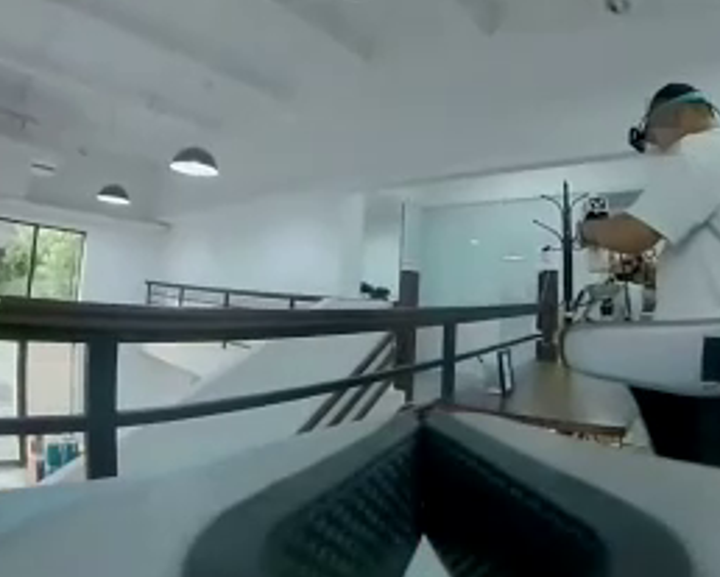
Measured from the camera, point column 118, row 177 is 18.8 feet away.
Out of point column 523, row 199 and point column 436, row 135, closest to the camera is point column 436, row 135.
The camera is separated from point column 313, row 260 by 15.4 feet.
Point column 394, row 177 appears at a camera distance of 13.0 feet.
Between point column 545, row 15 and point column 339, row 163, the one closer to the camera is point column 545, row 15.
